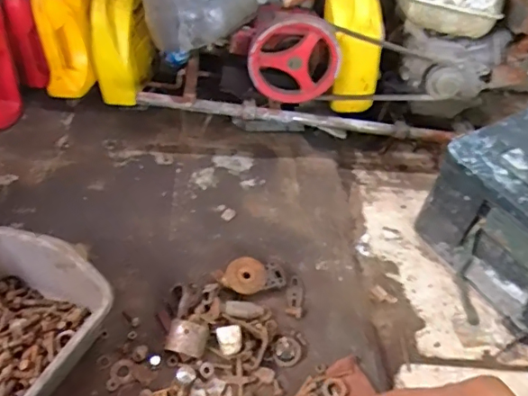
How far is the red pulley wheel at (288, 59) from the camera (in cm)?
107.4
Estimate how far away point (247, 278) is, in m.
0.925
